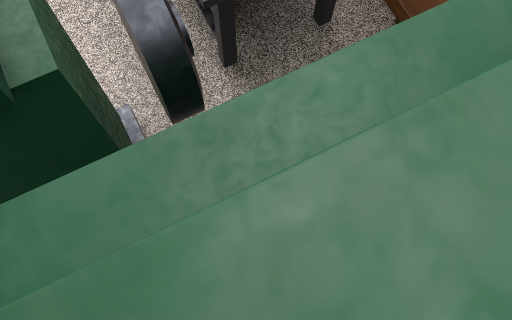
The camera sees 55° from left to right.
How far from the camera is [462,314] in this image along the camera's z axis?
0.21m

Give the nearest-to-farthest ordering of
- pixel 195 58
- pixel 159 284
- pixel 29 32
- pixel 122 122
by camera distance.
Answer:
pixel 159 284
pixel 29 32
pixel 122 122
pixel 195 58

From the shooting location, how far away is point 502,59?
0.59 m

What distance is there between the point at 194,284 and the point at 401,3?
3.50m

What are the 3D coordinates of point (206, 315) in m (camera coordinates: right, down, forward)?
(-0.021, 0.067, 0.209)

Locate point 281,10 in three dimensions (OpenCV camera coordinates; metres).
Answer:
(0.183, -1.072, 3.499)

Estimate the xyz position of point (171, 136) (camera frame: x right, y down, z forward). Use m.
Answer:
(-0.096, -0.027, 0.557)

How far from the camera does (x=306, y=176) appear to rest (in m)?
0.23

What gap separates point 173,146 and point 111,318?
1.168ft

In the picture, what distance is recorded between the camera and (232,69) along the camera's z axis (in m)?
3.34

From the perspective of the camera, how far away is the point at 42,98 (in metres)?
1.46

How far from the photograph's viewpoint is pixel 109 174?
0.54 m

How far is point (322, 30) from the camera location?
3448 millimetres

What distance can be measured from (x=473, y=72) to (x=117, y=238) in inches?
17.90

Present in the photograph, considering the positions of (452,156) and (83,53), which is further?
(83,53)

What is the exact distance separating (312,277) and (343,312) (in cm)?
1.9

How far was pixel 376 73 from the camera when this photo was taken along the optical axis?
58.5 centimetres

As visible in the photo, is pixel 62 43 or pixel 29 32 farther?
pixel 62 43

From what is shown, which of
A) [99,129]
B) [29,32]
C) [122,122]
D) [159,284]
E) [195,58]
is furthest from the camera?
[195,58]

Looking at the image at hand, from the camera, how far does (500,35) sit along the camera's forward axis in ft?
1.98

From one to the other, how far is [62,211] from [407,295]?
0.42 metres

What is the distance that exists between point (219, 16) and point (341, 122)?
93.46 inches

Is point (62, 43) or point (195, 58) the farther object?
point (195, 58)
